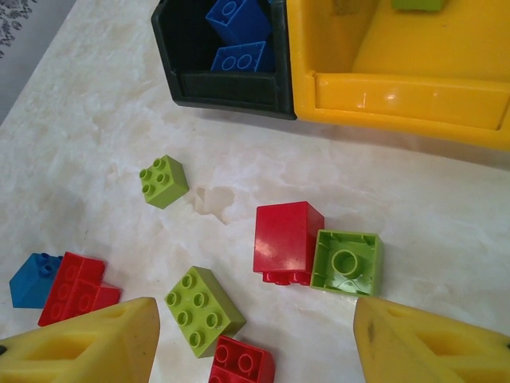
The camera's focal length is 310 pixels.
1. Reading the objects left to right like words in a sentence, does the upturned lime brick at pixel x=347, y=262 come after or before the lime six-stud brick at pixel x=203, y=309?
A) before
B) after
B) after
2. If this photo were printed on thin paper, held up to a light and viewed from the back, on which side would the upturned lime brick at pixel x=347, y=262 be: right or left?
A) right
B) left
B) left
3. If columns are counted from the image's right edge, is the lime six-stud brick at pixel x=203, y=309's column number minus the red brick at pixel x=287, y=239's positive or negative?
A) positive
B) negative
A) positive
4. If rows were numbered upward starting from the bottom edge, which of the lime six-stud brick at pixel x=203, y=309 or the red brick at pixel x=287, y=239 would be in a higher-numbered row?
A) the lime six-stud brick
B) the red brick
B) the red brick
